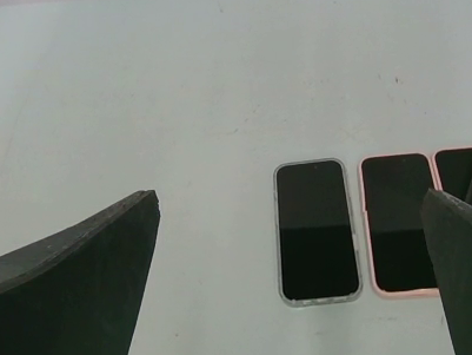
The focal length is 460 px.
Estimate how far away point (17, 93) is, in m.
0.624
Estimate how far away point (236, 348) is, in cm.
39.5
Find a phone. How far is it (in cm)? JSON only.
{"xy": [319, 271], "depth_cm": 42.4}
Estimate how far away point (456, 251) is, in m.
0.122
